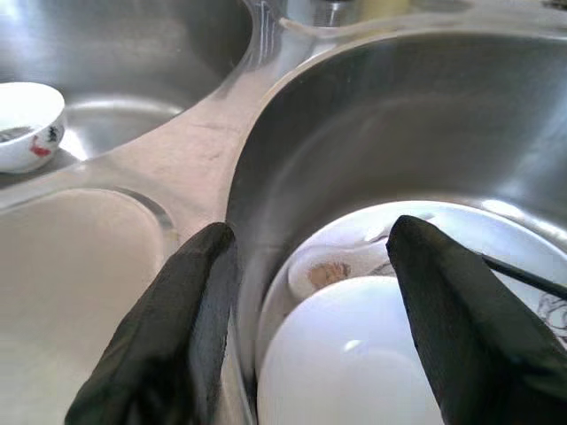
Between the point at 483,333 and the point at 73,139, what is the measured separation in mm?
408

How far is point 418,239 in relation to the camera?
87 millimetres

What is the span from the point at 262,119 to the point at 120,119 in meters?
0.29

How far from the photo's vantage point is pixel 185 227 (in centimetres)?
11.8

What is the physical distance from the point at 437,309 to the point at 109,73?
0.42 m

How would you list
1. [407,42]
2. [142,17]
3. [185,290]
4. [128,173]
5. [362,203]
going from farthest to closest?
[142,17] → [362,203] → [407,42] → [128,173] → [185,290]

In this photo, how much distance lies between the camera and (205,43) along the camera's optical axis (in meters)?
0.32

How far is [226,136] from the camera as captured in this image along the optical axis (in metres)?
0.15

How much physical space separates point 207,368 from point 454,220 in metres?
0.26

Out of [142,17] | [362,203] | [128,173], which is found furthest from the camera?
[142,17]

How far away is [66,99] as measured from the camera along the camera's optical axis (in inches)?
15.53

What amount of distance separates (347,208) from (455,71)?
0.12 m

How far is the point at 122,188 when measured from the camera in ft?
0.45

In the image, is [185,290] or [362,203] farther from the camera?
[362,203]

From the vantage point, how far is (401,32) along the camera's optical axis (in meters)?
0.23

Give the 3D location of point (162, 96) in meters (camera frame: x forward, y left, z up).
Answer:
(0.386, 0.131, 0.121)

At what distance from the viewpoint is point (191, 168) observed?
13.8cm

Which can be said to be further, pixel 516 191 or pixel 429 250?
pixel 516 191

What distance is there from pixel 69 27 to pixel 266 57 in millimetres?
293

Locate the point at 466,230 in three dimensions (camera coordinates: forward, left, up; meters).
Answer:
(0.277, -0.142, -0.018)

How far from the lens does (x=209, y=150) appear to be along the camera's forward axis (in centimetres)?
14.5

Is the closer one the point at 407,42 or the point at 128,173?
the point at 128,173

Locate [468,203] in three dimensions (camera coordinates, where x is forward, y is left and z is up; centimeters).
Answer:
(29.5, -15.3, 0.4)
